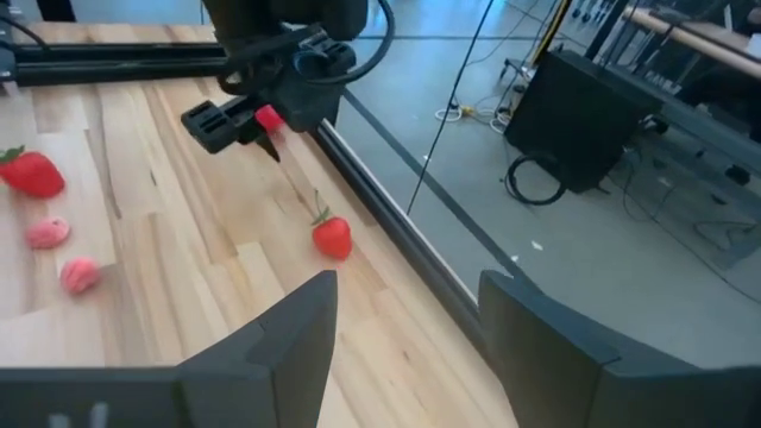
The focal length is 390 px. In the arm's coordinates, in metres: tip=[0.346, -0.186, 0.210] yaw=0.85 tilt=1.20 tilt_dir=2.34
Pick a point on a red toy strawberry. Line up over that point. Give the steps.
Red toy strawberry: at (30, 174)
Going straight down, the gripper lands: below the picture
Offset right in the picture ≈ -0.297 m
Offset up in the picture ≈ 0.212 m
Picture right, in the arm's axes = (cos(yaw), sin(yaw)) = (cos(0.85), sin(0.85)) = (0.660, 0.751)
Picture up, in the arm's axes = (-sin(yaw), cos(yaw)) = (-0.751, 0.660)
Move = offset right × picture right + offset up × picture up = -0.297 × (0.660, 0.751) + 0.212 × (-0.751, 0.660) = (-0.355, -0.083) m
New position = tip + move = (0.346, -0.186) + (-0.355, -0.083) = (-0.009, -0.269) m
Distance to move = √((-0.355)² + (-0.083)²) = 0.365 m
Lined up before moving (within 0.02 m)? 0.365 ≥ 0.02, so no
